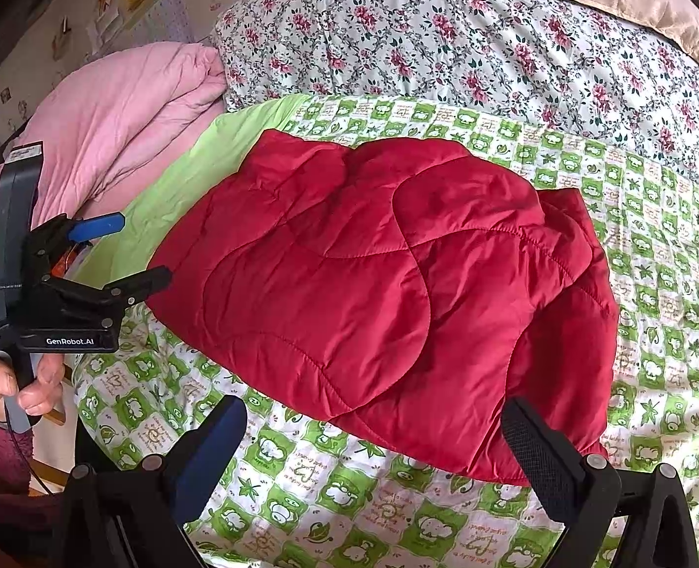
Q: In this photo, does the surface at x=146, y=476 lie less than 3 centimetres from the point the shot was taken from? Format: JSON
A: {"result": false}
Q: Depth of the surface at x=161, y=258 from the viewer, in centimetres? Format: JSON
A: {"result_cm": 31.0}
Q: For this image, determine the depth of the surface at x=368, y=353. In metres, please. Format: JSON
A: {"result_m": 0.192}
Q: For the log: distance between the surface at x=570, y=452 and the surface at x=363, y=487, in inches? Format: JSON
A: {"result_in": 7.9}
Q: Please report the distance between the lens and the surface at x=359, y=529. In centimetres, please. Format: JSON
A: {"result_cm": 18.4}
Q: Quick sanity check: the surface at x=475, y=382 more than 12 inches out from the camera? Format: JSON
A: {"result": false}
